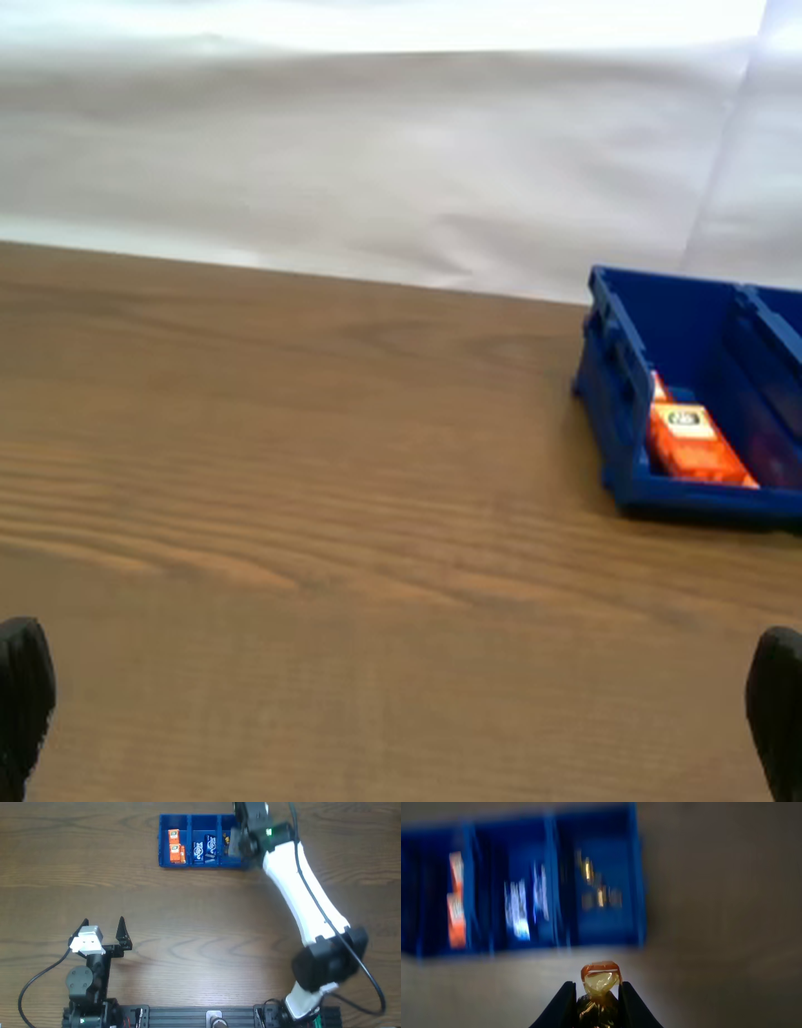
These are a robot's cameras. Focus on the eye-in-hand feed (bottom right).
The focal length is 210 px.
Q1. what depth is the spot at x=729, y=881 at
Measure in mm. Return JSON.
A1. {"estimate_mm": 289}

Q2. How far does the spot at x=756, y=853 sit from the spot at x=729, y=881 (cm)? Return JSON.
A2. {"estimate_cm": 5.4}

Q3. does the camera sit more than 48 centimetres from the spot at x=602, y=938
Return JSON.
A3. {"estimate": false}

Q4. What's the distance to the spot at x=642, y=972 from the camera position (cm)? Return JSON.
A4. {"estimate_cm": 28.5}

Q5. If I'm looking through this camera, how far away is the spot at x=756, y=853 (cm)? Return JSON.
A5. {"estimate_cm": 29.0}

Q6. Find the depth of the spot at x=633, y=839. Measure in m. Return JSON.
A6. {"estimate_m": 0.229}

